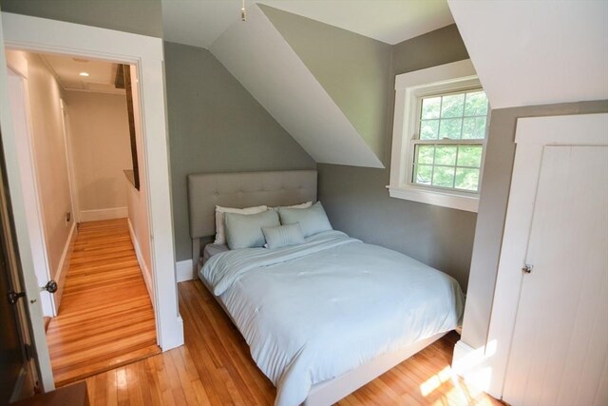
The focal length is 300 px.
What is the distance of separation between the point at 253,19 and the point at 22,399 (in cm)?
255

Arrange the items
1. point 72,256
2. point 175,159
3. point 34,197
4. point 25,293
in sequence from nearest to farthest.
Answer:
point 25,293 → point 34,197 → point 175,159 → point 72,256

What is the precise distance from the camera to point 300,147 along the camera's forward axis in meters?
3.87

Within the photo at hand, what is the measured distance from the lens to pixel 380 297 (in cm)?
197

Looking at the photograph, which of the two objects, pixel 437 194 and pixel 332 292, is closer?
pixel 332 292

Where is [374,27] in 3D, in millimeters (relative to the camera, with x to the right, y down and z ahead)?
(582, -1445, 2465)

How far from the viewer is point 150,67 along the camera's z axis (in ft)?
6.10

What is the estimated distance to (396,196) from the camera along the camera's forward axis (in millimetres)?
2951

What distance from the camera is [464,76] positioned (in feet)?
7.53

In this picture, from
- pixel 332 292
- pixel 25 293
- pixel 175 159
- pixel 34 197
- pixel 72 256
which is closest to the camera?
pixel 25 293

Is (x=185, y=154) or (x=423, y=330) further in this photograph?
(x=185, y=154)

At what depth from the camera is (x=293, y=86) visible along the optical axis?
9.14 feet

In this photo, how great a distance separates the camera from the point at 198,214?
3170 millimetres

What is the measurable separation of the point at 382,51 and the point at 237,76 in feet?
4.99

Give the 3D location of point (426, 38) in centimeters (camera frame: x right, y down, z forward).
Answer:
(104, -140, 255)

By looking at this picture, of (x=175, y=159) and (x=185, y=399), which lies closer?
(x=185, y=399)

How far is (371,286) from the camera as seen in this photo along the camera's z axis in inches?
82.2

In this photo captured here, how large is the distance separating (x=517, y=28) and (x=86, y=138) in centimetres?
638

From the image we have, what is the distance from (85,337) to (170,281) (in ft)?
2.94

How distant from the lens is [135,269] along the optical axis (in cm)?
355

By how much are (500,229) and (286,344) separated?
1.40 metres

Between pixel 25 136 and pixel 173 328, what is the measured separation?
1.88 m

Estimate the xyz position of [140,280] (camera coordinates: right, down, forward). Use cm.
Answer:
(-179, 84, 328)
